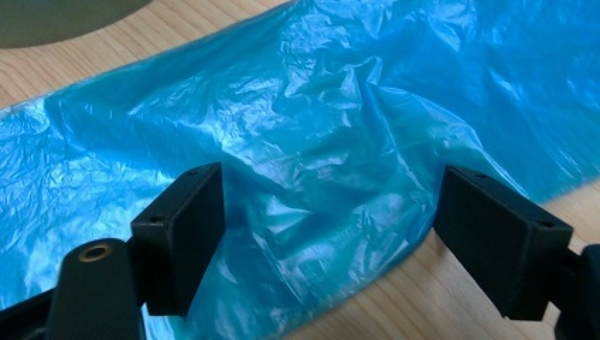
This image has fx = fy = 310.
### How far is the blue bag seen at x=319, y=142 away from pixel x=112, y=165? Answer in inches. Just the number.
3.1

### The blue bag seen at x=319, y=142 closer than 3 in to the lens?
No

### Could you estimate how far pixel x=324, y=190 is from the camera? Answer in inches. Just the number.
4.1

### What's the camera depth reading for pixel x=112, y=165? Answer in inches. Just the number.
4.6

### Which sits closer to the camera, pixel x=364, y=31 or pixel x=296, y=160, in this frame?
pixel x=296, y=160

